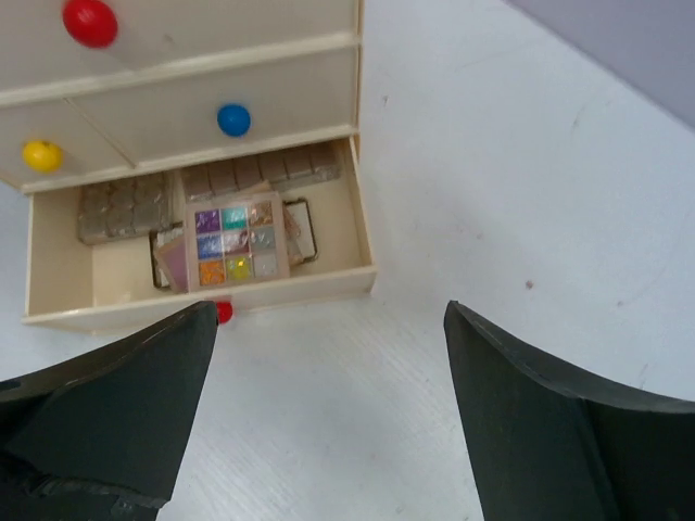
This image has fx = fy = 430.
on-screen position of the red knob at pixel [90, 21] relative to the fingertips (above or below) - above
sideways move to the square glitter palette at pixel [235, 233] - left 7.6 centimetres
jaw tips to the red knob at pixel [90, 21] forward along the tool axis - 9.7 centimetres
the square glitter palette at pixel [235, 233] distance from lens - 30.9 centimetres
